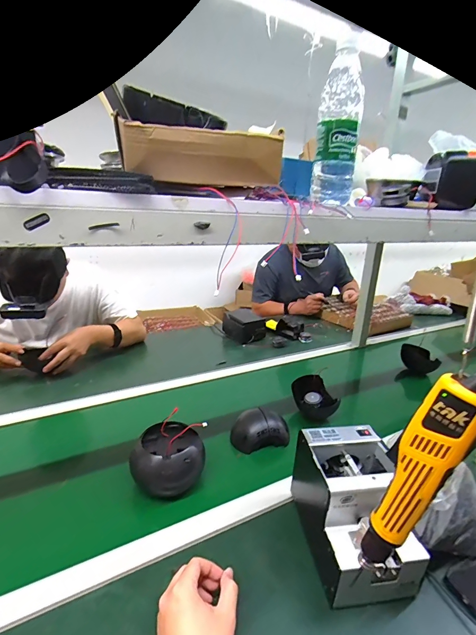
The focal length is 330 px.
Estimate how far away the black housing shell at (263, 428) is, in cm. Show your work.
Endpoints: (230, 432), (289, 432)
Real size ≈ 13.0 cm
Size in the image = 289 - 230 = 59 px
Distance from the camera = focal length × real size / size in the image = 330 × 13.0 / 59 = 72.7 cm
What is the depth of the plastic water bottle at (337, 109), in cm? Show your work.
Endpoints: (348, 35), (331, 205)
Real size ≈ 26.8 cm
Size in the image = √((348 - 331)² + (205 - 35)²) = 171 px
Distance from the camera = focal length × real size / size in the image = 330 × 26.8 / 171 = 51.7 cm
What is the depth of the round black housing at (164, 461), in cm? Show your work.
Endpoints: (167, 421), (166, 500)
Real size ≈ 14.6 cm
Size in the image = √((167 - 166)² + (500 - 421)²) = 79 px
Distance from the camera = focal length × real size / size in the image = 330 × 14.6 / 79 = 61.0 cm
